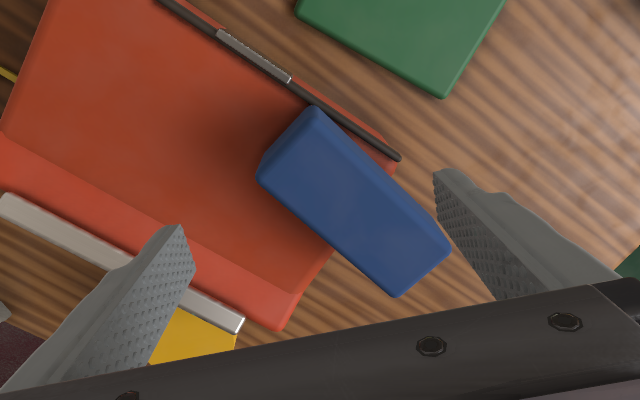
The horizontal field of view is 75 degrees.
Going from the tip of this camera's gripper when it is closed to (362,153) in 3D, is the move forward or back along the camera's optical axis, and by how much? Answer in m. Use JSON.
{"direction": "forward", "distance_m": 0.093}

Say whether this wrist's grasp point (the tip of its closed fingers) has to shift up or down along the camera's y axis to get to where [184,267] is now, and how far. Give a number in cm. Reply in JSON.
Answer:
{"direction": "down", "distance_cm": 1.9}

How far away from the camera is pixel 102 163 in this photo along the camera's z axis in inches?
11.92

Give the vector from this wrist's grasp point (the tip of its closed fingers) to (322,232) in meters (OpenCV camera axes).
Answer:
(0.006, 0.011, 0.080)

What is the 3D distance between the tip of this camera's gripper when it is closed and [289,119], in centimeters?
12.8

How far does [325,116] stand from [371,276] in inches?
4.33

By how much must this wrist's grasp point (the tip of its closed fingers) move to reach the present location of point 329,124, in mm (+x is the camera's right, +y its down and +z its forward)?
(10, -57, 75)

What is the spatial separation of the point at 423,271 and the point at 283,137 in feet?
0.416

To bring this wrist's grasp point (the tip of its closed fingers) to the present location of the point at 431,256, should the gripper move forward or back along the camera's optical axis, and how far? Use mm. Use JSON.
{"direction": "forward", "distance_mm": 87}

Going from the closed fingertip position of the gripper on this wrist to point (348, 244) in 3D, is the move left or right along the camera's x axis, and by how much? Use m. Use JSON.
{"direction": "right", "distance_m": 0.023}

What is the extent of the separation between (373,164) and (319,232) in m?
0.059

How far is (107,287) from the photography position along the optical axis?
0.446 feet

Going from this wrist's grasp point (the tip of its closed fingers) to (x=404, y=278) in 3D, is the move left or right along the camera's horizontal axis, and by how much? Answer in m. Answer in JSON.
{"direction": "right", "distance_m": 0.060}

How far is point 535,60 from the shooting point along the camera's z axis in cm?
36.4

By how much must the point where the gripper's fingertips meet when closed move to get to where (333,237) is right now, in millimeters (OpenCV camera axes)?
(13, 14, 81)

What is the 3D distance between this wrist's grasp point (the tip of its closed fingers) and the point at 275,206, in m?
0.135

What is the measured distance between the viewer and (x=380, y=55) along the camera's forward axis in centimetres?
34.9

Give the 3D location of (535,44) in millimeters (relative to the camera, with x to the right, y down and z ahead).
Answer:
(185, -133, 359)

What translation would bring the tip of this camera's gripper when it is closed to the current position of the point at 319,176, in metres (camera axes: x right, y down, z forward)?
(0.004, -0.024, 0.066)

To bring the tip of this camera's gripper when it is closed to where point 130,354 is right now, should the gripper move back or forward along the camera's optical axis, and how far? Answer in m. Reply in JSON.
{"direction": "back", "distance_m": 0.059}
